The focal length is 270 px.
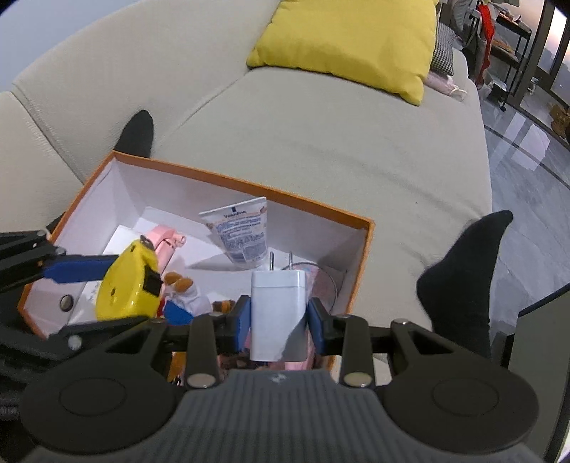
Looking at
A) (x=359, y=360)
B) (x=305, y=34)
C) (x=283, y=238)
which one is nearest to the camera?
(x=359, y=360)

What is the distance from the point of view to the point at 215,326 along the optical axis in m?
0.096

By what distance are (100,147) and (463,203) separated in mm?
618

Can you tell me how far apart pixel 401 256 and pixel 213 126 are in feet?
1.291

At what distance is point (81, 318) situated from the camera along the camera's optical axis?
24.3 centimetres

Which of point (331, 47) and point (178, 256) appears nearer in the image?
point (178, 256)

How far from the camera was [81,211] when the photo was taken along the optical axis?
0.236m

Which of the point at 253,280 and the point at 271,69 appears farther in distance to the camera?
the point at 271,69

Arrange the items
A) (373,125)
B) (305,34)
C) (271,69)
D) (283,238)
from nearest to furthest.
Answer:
(283,238), (373,125), (305,34), (271,69)

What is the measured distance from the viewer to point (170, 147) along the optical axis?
44.4 cm

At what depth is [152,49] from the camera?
0.373 m

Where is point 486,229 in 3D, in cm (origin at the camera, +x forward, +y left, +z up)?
(29.5, -29.2, 1.5)

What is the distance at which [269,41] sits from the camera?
0.528m

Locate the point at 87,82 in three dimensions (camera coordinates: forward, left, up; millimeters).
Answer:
(300, 333, 270)

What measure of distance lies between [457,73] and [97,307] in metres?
0.927

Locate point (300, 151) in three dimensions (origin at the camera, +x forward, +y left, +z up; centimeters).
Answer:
(40.0, -2.9, 13.9)

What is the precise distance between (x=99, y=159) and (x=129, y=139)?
66mm

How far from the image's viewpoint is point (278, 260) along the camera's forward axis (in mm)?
306

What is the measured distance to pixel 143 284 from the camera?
0.425 feet

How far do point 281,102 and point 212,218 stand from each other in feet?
1.202

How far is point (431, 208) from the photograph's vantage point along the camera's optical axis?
1.146 feet

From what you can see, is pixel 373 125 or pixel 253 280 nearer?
pixel 253 280

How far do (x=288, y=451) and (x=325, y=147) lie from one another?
0.417 metres
